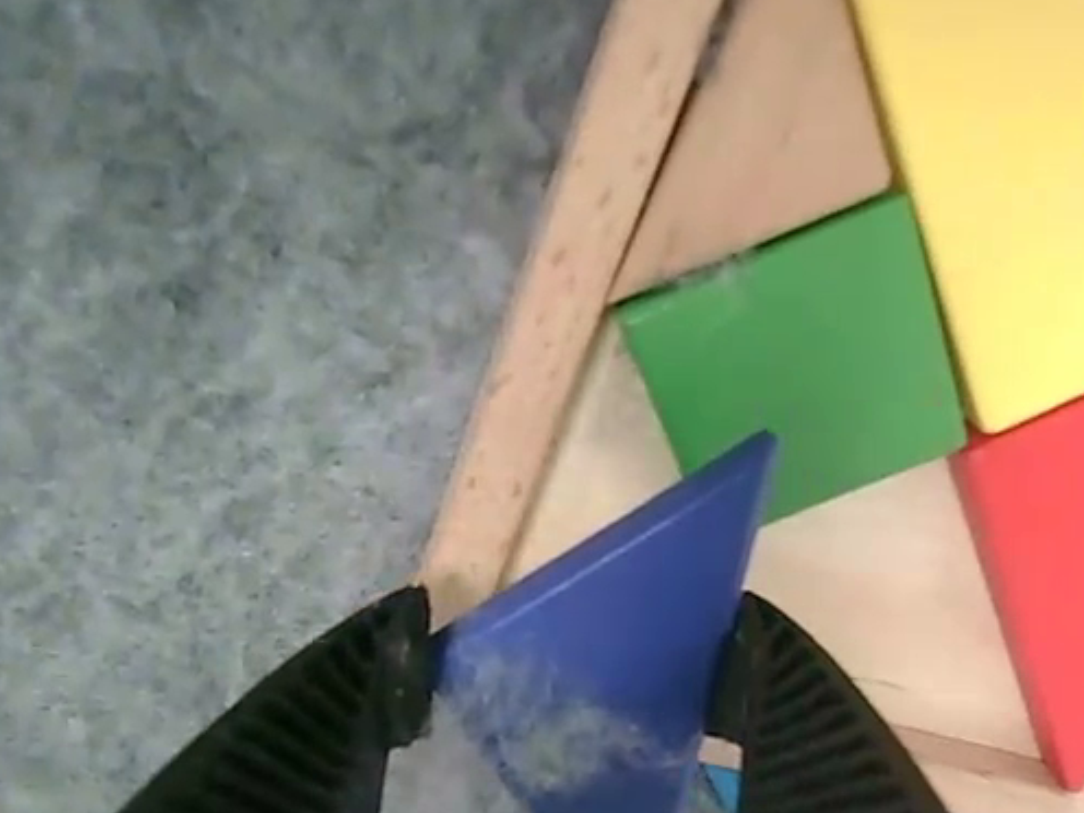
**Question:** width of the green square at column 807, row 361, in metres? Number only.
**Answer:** 0.037

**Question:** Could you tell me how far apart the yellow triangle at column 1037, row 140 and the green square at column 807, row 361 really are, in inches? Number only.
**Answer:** 1.4

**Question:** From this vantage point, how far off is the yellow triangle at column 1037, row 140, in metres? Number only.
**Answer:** 0.113

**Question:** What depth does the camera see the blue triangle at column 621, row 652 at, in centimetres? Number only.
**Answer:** 12.4

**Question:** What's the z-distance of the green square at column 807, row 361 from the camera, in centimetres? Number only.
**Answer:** 12.3

